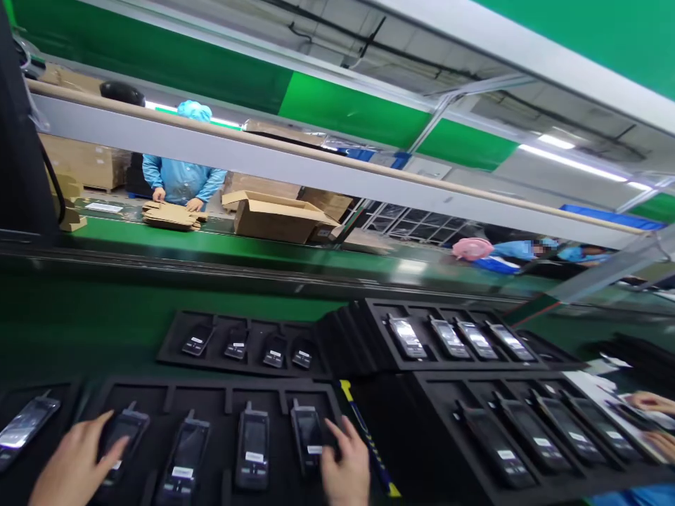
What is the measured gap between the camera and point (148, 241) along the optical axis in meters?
1.087

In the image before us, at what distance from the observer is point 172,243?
1.185 m

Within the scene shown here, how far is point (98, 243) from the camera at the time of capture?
2.699ft

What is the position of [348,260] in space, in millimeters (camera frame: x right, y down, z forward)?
(80, 78, 2042)

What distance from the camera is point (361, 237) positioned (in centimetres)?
187.8

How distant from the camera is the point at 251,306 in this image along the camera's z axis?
80.5 cm

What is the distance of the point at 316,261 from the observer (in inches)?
71.28

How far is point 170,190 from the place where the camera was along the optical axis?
1.274m

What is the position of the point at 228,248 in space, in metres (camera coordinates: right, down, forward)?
(-0.704, -0.040, 1.394)

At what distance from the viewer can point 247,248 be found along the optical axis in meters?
1.461

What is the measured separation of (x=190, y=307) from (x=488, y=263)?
3.182 metres

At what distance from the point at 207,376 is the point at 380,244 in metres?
1.684

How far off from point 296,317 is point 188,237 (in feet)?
3.069

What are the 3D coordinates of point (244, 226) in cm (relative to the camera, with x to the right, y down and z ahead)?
(-55.2, -22.5, 131.7)

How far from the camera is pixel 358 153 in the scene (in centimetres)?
104.5

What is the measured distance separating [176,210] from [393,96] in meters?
1.368
